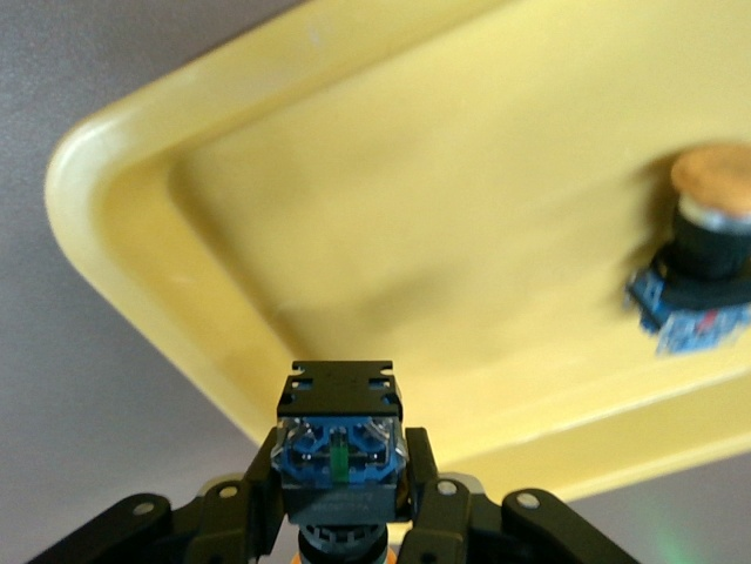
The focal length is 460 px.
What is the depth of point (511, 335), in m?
0.21
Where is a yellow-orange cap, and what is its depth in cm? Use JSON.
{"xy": [714, 178], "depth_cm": 15.1}
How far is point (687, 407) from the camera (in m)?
0.24
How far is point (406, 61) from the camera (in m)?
0.14
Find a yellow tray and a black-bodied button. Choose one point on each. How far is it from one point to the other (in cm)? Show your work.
Yellow tray: at (410, 225), depth ≈ 16.9 cm
Black-bodied button: at (340, 452), depth ≈ 12.4 cm
Difference in the image plane ≈ 7.1 cm
Depth difference = 16.9 - 12.4 = 4.5 cm
Total distance = √(difference in the image plane² + depth difference²) = √(7.1² + 4.5²) = 8.4 cm
